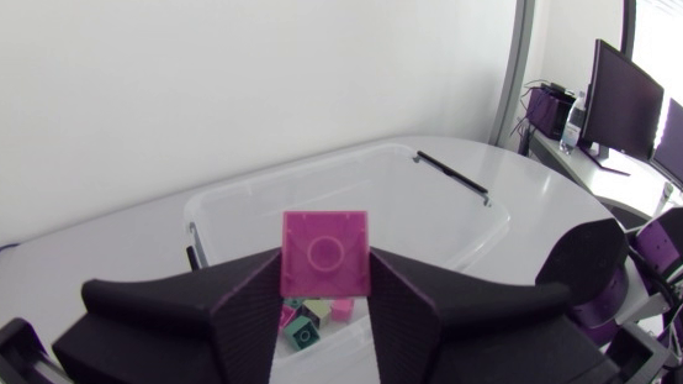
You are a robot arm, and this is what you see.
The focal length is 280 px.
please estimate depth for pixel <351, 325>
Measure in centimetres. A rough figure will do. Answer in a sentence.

The camera is 15 cm from pixel <351, 325>.

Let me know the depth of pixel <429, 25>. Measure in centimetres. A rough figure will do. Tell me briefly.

Around 72 cm.

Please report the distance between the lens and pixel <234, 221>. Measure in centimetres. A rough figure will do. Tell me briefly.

Close to 27 cm.

